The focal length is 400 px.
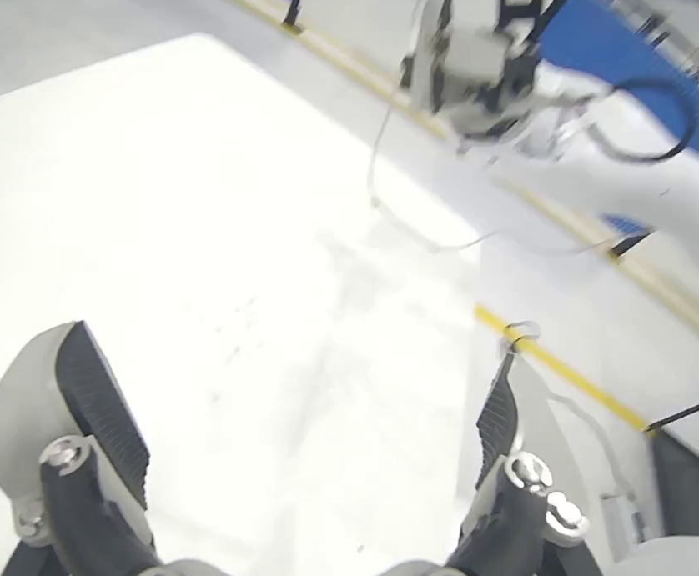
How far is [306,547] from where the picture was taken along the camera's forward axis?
269 millimetres

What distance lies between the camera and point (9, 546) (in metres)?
0.18

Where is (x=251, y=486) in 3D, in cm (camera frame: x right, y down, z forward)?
(-7.2, 14.6, 27.4)

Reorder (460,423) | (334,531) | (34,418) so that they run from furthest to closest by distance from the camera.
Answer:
(460,423) → (334,531) → (34,418)

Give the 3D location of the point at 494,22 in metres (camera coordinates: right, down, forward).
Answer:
(0.902, -1.663, 2.720)

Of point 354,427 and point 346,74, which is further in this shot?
point 346,74

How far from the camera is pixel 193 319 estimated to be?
1.096ft

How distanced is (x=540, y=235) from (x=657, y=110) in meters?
0.98

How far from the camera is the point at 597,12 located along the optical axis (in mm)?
2514

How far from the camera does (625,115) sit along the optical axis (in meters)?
0.34

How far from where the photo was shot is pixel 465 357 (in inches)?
20.37

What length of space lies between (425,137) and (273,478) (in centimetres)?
302.8

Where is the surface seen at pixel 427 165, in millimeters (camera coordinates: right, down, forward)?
(496, -781, 2724)

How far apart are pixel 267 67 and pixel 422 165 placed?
110.6 cm

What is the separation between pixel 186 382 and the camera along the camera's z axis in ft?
0.97

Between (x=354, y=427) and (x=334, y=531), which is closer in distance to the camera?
(x=334, y=531)

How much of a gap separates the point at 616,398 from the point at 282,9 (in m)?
3.28

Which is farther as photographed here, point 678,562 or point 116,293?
point 678,562

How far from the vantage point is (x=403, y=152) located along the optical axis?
2661 mm

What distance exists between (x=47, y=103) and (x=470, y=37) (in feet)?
1.38

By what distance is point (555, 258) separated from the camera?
2815 millimetres

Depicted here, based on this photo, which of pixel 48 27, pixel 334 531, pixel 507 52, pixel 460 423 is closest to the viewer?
pixel 507 52

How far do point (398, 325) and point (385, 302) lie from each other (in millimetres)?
33
